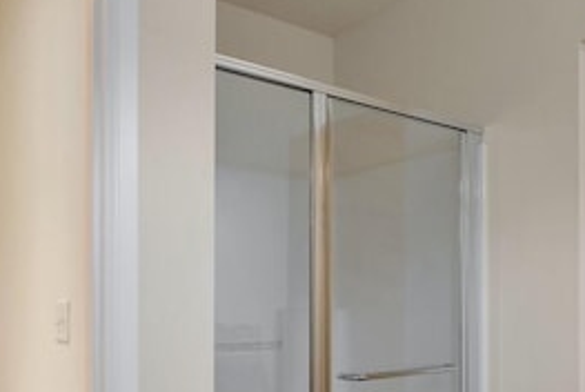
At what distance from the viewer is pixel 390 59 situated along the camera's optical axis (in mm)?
3089

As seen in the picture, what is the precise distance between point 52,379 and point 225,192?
0.84 meters

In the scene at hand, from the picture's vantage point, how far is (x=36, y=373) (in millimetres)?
2250

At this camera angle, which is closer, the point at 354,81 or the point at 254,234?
the point at 254,234

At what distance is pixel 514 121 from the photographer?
2449 mm

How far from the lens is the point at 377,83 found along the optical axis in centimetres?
315

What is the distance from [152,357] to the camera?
4.73ft

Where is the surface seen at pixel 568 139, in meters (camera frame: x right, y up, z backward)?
(0.96, 0.19, -2.25)

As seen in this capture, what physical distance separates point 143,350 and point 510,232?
1.51 m

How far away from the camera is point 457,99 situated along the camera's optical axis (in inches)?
107

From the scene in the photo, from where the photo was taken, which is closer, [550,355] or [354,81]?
[550,355]

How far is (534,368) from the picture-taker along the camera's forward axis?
2.23 m

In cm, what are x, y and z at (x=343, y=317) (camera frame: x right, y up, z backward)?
(18, -42, -215)

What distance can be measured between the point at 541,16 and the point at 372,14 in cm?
95

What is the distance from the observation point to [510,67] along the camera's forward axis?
2.50m

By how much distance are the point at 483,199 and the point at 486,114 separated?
33 centimetres

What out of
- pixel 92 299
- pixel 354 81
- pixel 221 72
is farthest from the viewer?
pixel 354 81

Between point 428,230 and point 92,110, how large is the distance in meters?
1.42

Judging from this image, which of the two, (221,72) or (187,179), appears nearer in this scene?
(187,179)

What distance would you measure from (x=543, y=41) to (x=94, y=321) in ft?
6.07

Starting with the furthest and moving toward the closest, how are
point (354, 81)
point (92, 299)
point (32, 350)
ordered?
point (354, 81)
point (32, 350)
point (92, 299)

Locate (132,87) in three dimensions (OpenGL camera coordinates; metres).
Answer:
(-0.35, 0.22, -1.49)

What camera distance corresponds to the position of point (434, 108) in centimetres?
281
